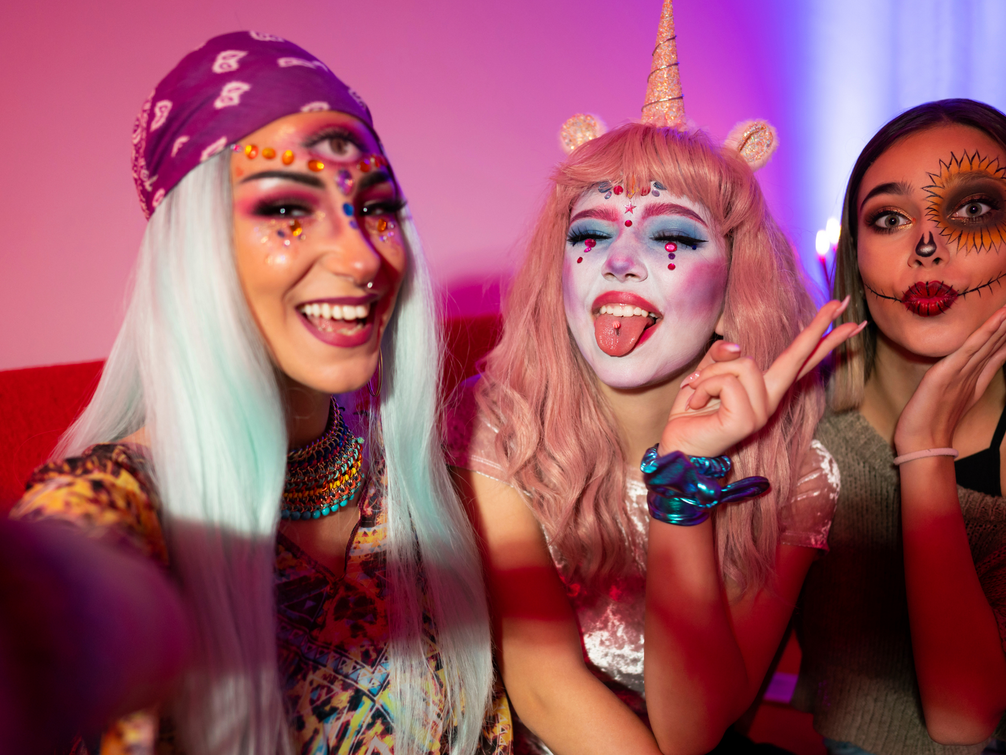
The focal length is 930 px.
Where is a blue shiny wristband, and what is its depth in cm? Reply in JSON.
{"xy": [692, 486], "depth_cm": 74.7}
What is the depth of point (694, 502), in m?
0.745
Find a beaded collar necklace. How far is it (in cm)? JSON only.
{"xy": [323, 473], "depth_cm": 67.2}
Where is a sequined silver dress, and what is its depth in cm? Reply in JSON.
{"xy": [629, 592], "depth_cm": 85.0}
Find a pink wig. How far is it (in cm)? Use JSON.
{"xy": [566, 385], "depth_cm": 84.3}
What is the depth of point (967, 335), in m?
0.830
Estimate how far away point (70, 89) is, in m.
0.778
